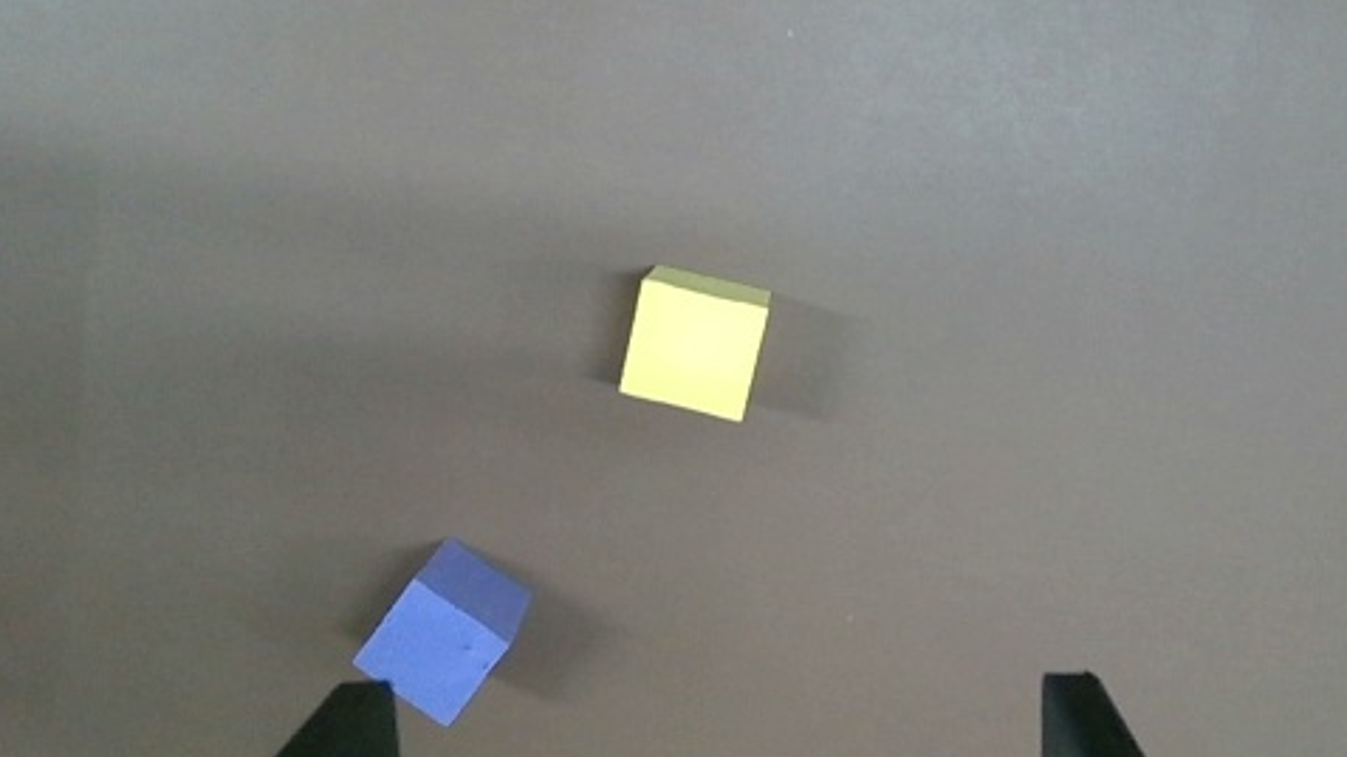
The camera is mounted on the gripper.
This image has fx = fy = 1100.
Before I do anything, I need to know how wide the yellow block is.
My estimate is 2.4 inches.

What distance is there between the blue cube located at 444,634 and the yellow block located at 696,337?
Best guess: 8.0 inches.

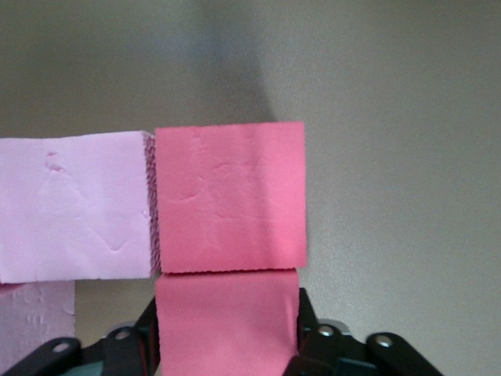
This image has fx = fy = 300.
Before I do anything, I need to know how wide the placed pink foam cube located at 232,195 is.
My estimate is 2.3 inches.

